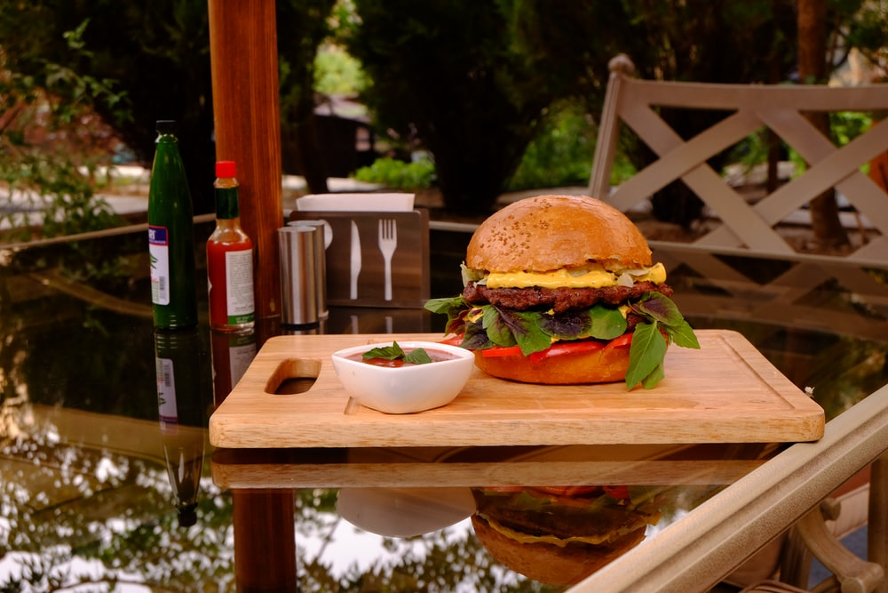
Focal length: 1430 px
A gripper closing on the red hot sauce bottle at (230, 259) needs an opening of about 3.3 centimeters.
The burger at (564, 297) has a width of 12.3 centimeters.
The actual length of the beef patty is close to 13.5 centimeters.
